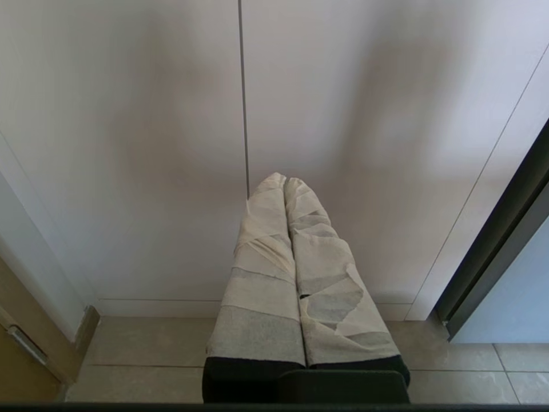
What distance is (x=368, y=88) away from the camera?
61.1 centimetres

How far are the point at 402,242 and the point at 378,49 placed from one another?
1.572 feet

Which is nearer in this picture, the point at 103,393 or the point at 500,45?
the point at 500,45

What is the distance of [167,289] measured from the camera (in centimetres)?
99.5

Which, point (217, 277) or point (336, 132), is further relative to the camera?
point (217, 277)

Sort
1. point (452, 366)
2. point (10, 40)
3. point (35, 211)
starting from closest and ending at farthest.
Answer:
point (10, 40)
point (35, 211)
point (452, 366)

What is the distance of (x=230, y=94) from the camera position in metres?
0.607

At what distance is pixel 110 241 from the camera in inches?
33.23

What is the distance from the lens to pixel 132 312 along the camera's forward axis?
1076 millimetres

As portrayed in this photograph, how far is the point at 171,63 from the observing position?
0.564 metres

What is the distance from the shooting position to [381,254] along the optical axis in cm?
92.1

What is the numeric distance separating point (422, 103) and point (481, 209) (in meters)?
0.321

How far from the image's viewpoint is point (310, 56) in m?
0.571

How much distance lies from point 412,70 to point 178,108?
1.246 feet

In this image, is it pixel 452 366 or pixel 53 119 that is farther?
pixel 452 366

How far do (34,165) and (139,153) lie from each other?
20.8 centimetres

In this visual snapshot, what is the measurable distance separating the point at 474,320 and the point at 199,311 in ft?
2.473

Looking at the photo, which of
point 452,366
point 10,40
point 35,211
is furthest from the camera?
point 452,366

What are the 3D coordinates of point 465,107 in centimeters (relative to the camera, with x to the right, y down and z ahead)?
(31.9, -16.5, 64.7)

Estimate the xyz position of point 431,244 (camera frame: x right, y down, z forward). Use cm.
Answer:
(36.7, 9.2, 89.9)

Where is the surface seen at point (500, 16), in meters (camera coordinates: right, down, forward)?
(0.318, -0.269, 0.549)

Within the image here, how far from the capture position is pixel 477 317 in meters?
0.988

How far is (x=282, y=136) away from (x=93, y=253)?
1.806 ft
